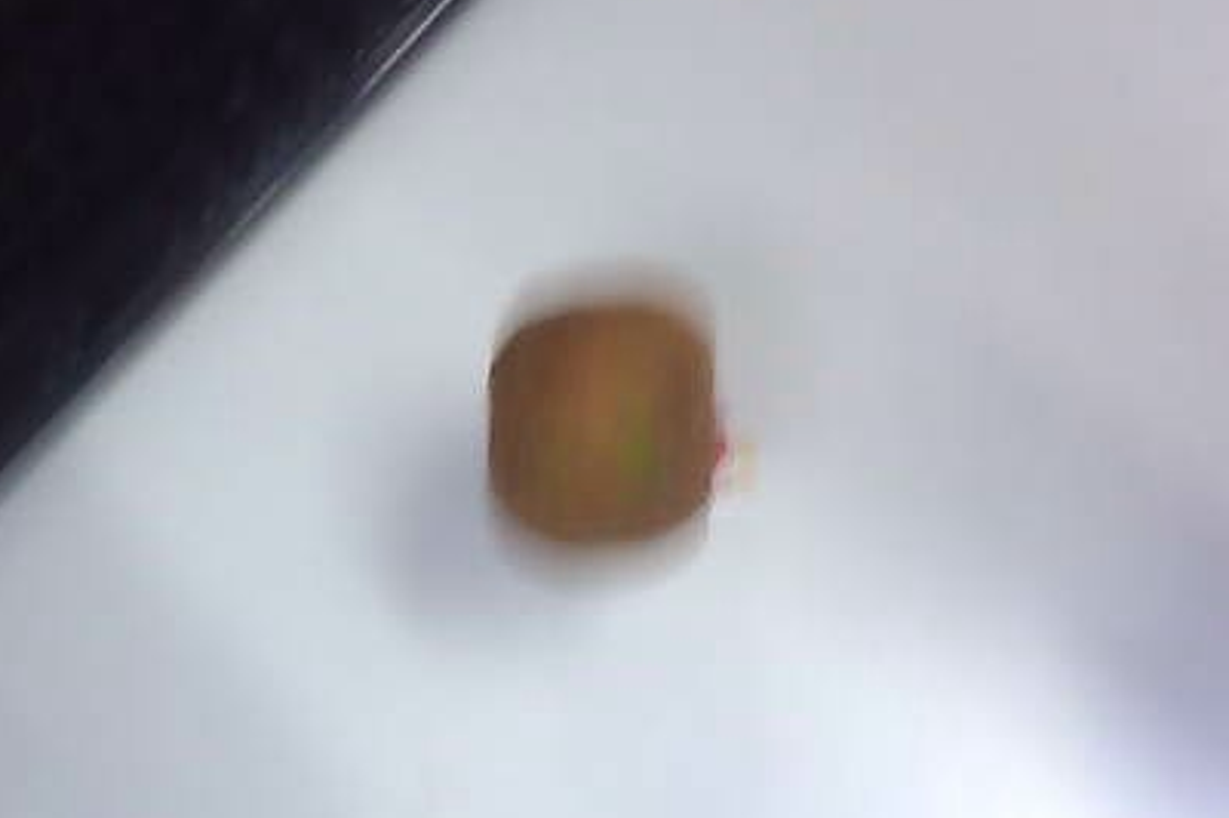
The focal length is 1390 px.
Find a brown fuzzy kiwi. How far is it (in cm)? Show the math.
Pixel: (600, 389)
Endpoints: (603, 305), (603, 542)
Size in pixels = 542 - 305 = 237 px
Actual size ~ 5.3 cm
Depth = focal length * actual size / size in pixels = 1390 * 5.3 / 237 = 31.1 cm
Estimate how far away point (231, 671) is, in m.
0.397
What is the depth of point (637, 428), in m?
0.306
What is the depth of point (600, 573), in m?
0.396
